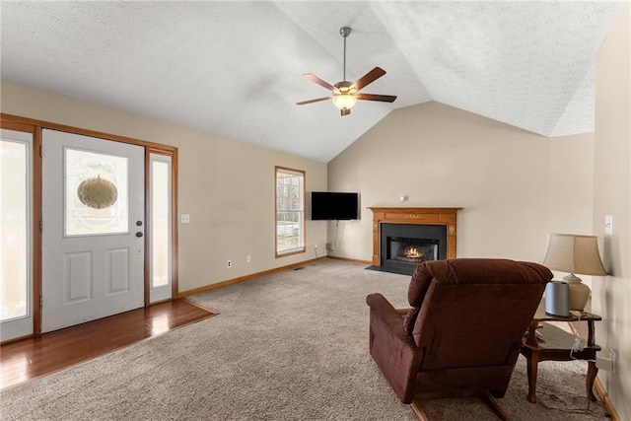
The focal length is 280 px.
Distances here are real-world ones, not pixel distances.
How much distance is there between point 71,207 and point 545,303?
4.56 meters

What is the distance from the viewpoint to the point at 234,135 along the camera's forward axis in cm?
490

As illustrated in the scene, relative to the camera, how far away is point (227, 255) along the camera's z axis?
4.94 m

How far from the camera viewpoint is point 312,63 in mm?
3844

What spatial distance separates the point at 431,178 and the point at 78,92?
5712 millimetres

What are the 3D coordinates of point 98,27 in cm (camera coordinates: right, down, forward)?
(-191, -161, 250)

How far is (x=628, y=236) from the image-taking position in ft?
5.35

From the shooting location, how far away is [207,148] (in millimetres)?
4598

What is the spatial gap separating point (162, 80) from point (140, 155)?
1045 millimetres

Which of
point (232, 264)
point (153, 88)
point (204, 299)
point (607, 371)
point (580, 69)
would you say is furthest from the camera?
point (232, 264)

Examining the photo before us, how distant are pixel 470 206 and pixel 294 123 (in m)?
3.67

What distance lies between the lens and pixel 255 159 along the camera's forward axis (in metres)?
5.43

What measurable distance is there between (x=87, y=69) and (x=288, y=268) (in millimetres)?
4591

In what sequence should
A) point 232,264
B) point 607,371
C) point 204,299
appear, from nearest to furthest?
1. point 607,371
2. point 204,299
3. point 232,264

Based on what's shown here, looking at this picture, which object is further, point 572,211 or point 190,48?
point 572,211

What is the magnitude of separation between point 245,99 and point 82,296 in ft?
10.6

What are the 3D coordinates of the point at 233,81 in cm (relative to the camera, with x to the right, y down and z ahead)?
(-108, -169, 374)

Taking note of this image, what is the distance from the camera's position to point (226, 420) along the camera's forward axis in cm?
180

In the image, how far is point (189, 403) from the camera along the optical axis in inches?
76.9

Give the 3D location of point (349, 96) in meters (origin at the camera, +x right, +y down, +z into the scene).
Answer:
(0.37, -1.23, 3.06)

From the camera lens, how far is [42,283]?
2.97m

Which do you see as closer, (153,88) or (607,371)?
(607,371)
